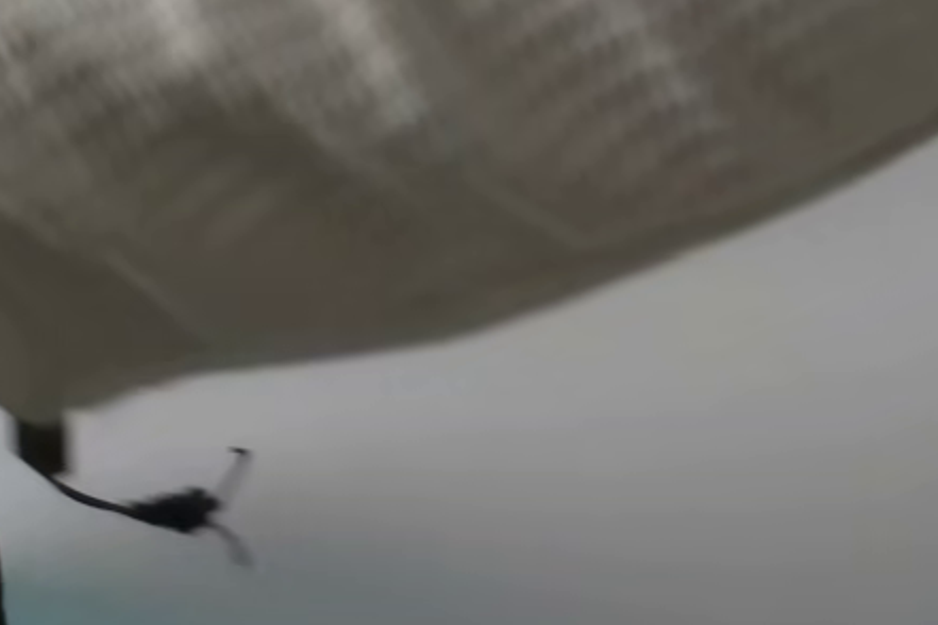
Projected onto the approach axis, the distance from the fingertips to the white ribbed sleeve at column 469, row 35 comes to 0.074 meters.
